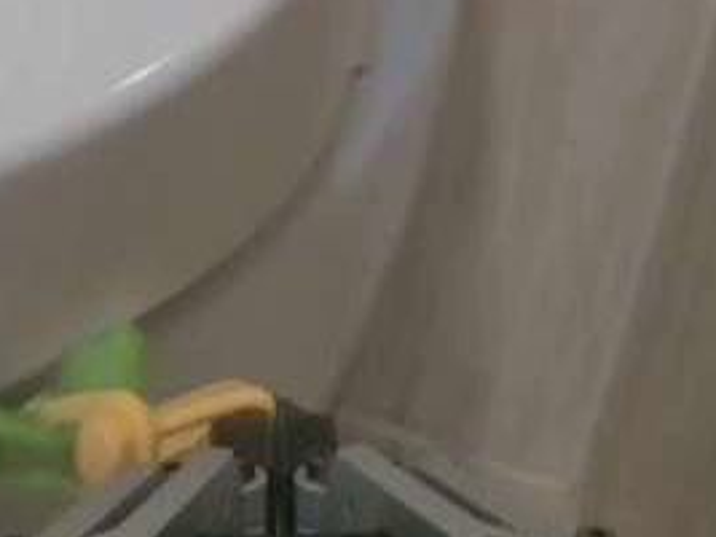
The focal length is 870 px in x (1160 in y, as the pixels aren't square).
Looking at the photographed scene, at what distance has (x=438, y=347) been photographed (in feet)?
2.689

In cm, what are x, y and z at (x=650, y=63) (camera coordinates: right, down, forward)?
(23.4, -12.7, 73.4)

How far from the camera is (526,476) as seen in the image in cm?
83.5

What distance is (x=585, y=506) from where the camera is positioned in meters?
0.834

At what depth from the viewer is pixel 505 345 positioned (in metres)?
0.808

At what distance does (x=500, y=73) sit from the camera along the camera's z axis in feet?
2.460

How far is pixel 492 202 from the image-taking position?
778 mm

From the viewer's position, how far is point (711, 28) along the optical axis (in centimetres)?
72.3

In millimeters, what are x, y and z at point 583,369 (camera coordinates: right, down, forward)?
(194, 65, 804)

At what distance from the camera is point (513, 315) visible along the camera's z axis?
0.800 m

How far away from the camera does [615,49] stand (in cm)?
73.4

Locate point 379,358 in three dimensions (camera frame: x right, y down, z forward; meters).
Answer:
(0.016, 0.062, 0.833)
